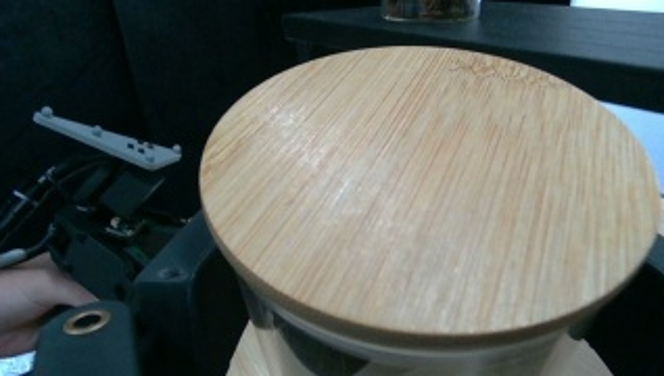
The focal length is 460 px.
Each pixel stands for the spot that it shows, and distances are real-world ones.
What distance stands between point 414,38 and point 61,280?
264mm

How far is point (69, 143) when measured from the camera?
1.087m

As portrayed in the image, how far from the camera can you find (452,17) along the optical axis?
273 millimetres

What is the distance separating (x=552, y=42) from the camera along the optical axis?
0.199m

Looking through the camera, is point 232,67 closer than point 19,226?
No

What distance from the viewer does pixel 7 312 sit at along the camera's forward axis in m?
0.302

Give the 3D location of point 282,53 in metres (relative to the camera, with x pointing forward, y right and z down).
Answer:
(1.324, -0.138, -0.387)

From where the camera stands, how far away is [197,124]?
125.4cm

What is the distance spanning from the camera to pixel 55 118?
0.941ft

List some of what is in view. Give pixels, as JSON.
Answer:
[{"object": "jar", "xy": [427, 260]}]

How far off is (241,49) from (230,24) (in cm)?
7.0

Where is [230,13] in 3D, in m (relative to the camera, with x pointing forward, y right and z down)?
(1.198, -0.258, -0.450)

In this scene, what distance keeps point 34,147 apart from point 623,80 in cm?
116.8

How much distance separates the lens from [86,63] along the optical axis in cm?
105.2

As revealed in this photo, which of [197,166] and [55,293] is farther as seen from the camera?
[197,166]

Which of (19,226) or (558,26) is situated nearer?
(558,26)

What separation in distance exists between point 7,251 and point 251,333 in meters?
0.169

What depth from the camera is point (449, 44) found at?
0.216m
